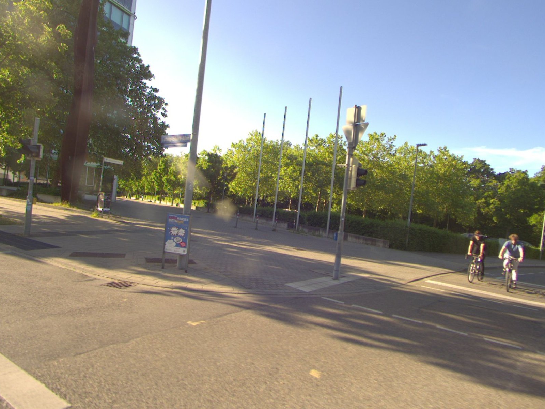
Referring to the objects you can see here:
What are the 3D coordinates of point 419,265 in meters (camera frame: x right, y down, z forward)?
(6.27, 2.52, 14.47)

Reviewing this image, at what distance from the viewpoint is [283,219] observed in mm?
30920

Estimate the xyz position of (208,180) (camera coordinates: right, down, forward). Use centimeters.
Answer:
(-755, -269, 3945)

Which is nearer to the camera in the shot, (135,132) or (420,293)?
(420,293)

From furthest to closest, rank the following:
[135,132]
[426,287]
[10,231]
[135,132]
[10,231]
[426,287]

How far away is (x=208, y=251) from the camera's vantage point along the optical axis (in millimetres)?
11092

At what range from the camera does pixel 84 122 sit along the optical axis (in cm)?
2145

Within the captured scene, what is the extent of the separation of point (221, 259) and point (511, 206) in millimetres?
28622

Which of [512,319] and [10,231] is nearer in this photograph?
[512,319]

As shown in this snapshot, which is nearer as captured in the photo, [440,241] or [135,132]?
[440,241]

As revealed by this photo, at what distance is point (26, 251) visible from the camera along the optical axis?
8.13 metres

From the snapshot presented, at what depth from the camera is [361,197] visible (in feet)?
127

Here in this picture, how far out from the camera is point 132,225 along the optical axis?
53.6ft

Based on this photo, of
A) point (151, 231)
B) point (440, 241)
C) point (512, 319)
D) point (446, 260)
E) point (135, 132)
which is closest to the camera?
point (512, 319)

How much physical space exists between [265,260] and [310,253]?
157 inches

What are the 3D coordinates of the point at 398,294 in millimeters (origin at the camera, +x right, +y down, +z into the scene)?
(3063, 2124, 8248)

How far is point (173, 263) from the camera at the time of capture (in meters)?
8.49

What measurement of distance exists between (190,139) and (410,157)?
143 feet

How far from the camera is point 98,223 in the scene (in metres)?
15.6

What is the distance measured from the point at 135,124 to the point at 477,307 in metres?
26.1

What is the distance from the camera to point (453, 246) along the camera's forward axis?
23996mm

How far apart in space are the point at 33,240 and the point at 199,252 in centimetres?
471

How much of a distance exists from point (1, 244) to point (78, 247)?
1.79m
